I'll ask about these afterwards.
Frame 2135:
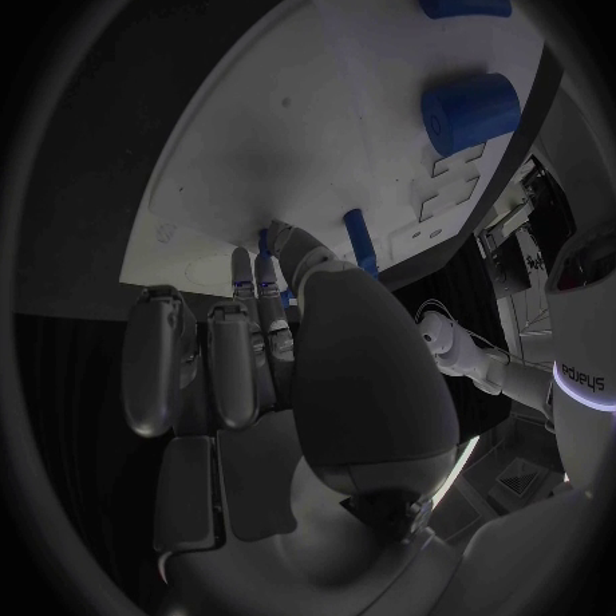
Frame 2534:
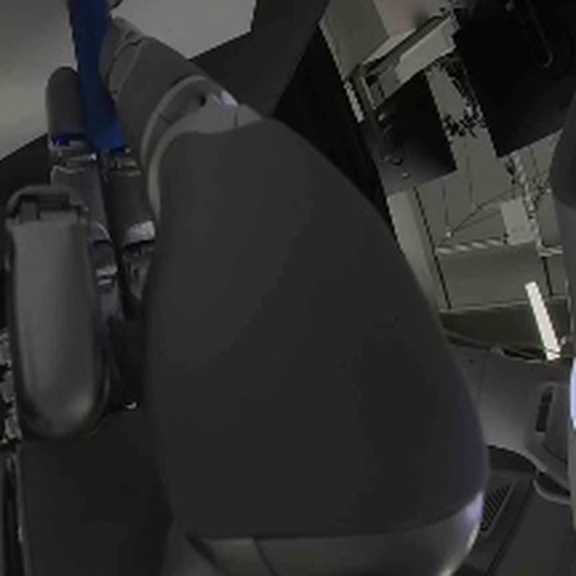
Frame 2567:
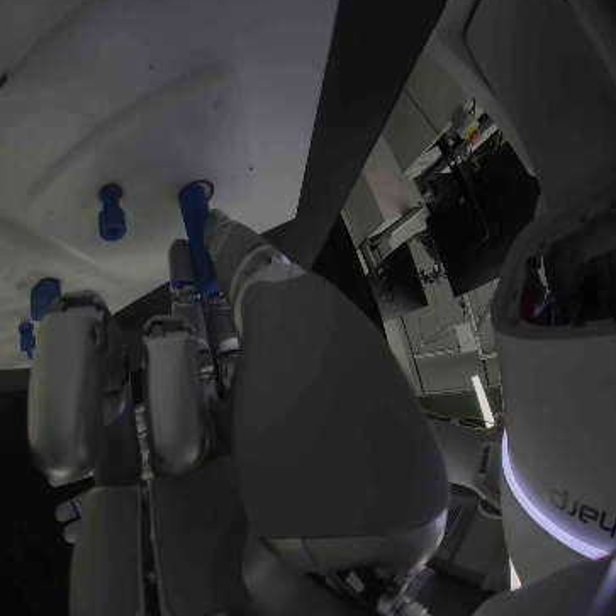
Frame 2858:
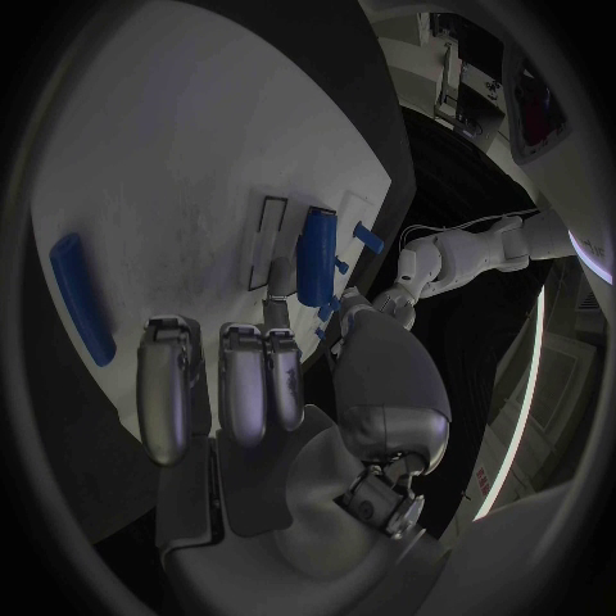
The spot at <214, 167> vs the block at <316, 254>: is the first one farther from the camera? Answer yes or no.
No.
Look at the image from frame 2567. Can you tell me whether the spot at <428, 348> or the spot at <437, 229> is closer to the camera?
The spot at <437, 229>.
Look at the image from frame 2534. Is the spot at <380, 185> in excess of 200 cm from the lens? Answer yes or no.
No.
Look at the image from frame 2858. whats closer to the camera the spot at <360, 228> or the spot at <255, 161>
The spot at <255, 161>.
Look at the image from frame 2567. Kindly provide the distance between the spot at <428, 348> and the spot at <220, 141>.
431.6 cm.
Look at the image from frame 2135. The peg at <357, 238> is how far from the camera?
13.3 cm.
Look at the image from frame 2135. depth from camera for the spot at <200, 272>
16.4 cm.
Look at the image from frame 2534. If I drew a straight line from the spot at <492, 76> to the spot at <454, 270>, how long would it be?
340.9 cm.
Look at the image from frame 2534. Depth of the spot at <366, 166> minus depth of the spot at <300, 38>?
107.8 cm.
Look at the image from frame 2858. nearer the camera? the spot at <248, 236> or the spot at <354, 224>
The spot at <248, 236>.
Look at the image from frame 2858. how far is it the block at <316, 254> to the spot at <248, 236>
4.9 cm.
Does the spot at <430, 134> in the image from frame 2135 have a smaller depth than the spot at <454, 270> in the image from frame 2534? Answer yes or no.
Yes.
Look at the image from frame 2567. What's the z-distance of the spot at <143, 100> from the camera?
5.9 cm.
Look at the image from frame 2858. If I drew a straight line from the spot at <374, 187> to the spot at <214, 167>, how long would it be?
22.6 cm.
